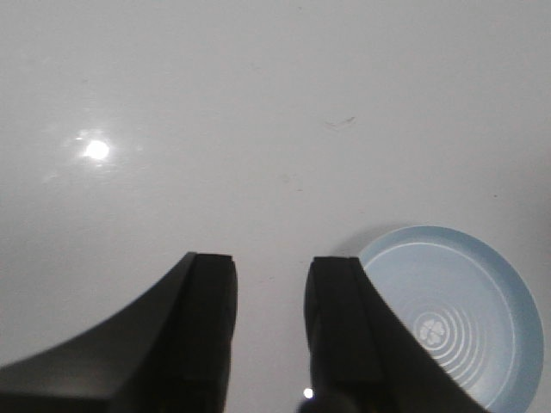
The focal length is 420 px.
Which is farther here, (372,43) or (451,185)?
(372,43)

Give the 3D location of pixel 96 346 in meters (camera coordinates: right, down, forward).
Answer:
(-0.031, 0.027, 0.073)

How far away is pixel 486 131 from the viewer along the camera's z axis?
43.7 cm

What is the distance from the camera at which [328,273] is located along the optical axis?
10.9 centimetres

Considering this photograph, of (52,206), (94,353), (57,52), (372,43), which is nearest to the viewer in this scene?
(94,353)

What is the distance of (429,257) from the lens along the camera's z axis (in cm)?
39.6

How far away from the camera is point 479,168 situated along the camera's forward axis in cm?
42.6

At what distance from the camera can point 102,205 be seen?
38.3 centimetres

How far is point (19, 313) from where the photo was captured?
355mm

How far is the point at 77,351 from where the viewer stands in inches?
2.83

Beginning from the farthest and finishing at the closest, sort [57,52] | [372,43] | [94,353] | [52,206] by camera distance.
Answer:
[372,43]
[57,52]
[52,206]
[94,353]

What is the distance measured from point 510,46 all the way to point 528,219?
0.194 metres

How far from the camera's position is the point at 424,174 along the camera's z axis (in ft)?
1.373

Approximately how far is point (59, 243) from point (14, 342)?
86 mm

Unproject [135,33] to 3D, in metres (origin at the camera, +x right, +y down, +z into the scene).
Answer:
(-0.142, -0.156, 0.430)

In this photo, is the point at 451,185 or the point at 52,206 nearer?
the point at 52,206

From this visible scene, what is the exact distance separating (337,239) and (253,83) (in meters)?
0.176

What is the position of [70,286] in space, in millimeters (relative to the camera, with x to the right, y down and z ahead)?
(-176, 84, 363)

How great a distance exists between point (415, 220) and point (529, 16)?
0.282 meters

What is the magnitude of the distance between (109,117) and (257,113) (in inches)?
5.57

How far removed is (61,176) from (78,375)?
0.364 m

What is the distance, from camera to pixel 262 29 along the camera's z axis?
0.444 m

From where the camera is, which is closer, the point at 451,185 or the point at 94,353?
the point at 94,353
